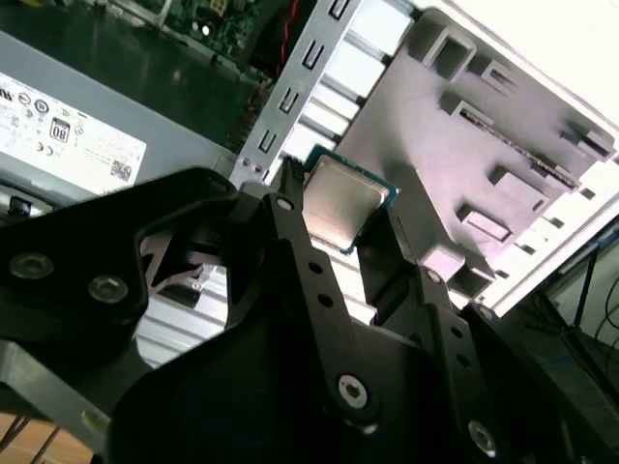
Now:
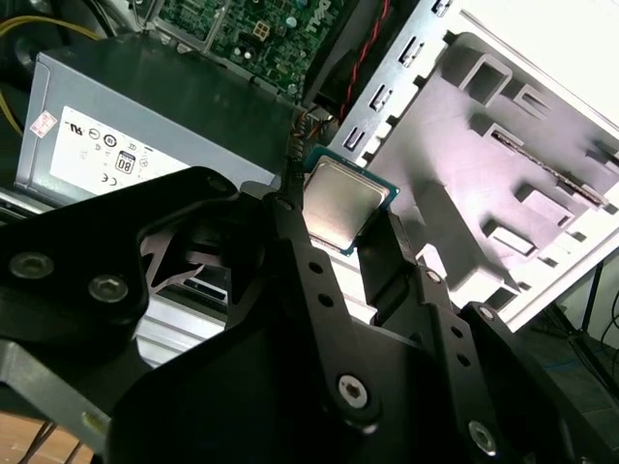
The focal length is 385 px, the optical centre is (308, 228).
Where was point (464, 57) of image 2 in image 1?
[429, 32]
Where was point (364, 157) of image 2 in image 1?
[333, 139]
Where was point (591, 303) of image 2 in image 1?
[583, 298]
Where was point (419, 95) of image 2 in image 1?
[386, 74]
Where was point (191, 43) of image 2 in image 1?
[147, 16]
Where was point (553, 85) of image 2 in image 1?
[523, 63]
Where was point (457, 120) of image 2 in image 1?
[427, 100]
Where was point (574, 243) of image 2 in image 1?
[552, 229]
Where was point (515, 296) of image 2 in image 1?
[489, 283]
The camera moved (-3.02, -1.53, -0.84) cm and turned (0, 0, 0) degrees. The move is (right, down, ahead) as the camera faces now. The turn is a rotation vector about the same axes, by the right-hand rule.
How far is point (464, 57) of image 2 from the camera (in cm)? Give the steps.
Match in image 1: (429, 32)
Lens distortion: small
With the camera's turn undone = (429, 32) rotated by (0, 0, 0) degrees = (429, 32)
Disparity in x = 429 − 464 = -35 px
Pixels from centre = 429 − 308 = 121 px
Depth = (focal length × move right − pixels from centre × move ahead) ÷ disparity = (385 × (-3.02) − 121 × (-0.84)) ÷ (-35) = (-1162.7 − (-101.64)) ÷ (-35) = -1061.06 ÷ (-35) = 30.3 cm
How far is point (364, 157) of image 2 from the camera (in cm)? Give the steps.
Match in image 1: (333, 139)
Lens distortion: small
With the camera's turn undone = (333, 139) rotated by (0, 0, 0) degrees = (333, 139)
Disparity in x = 333 − 364 = -31 px
Pixels from centre = 333 − 308 = 25 px
Depth = (focal length × move right − pixels from centre × move ahead) ÷ disparity = (385 × (-3.02) − 25 × (-0.84)) ÷ (-31) = (-1162.7 − (-21)) ÷ (-31) = -1141.7 ÷ (-31) = 36.8 cm
